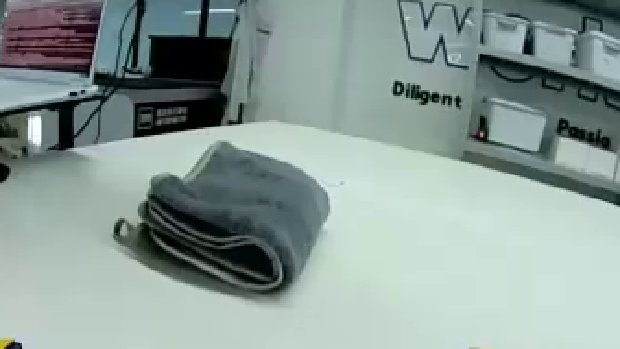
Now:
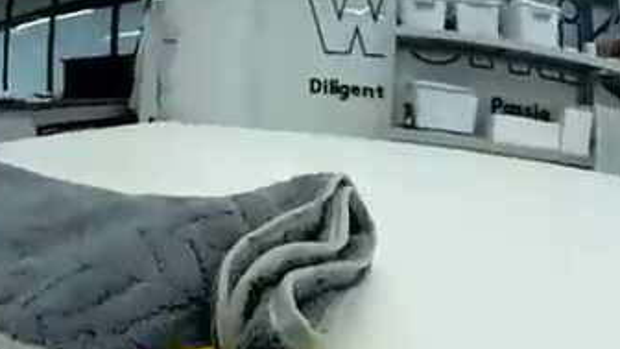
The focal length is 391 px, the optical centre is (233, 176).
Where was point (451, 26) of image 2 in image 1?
[529, 50]
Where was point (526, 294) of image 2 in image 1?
[548, 302]
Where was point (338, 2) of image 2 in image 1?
[426, 11]
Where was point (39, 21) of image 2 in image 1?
out of view
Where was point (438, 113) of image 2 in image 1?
[509, 130]
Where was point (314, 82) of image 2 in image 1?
[397, 85]
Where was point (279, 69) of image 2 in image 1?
[365, 69]
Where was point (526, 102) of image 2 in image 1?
[590, 127]
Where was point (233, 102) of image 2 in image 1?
[320, 96]
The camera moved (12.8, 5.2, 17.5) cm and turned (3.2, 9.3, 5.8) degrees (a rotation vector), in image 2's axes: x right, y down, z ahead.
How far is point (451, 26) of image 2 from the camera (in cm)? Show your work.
Same point in image 1: (529, 50)
Lens distortion: too large to triangulate
Estimated depth ≈ 190.4 cm
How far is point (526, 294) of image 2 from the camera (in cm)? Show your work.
Same point in image 1: (548, 302)
Lens distortion: too large to triangulate
Estimated depth ≈ 18.5 cm
